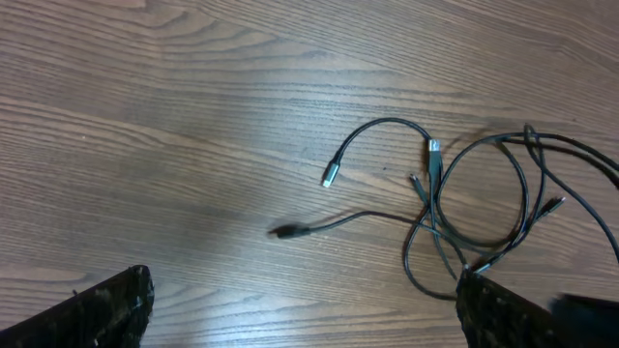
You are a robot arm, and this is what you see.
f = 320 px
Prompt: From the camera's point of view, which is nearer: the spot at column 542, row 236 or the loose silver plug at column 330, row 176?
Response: loose silver plug at column 330, row 176

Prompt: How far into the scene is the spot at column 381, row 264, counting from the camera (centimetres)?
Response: 38.8

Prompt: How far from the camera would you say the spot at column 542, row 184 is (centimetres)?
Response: 41.5

